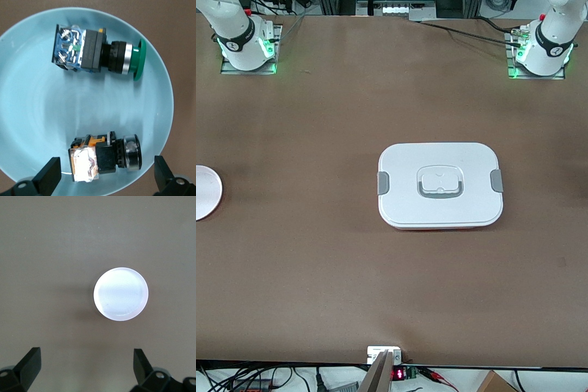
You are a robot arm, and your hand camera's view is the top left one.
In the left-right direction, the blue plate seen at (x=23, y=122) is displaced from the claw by 8.8 cm left.
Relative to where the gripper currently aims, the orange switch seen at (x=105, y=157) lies 0.2 cm left and 1.0 cm up.
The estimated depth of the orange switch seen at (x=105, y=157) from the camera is 14.7 cm.
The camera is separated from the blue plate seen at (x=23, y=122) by 16.2 cm.
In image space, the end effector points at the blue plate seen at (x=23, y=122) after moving up.
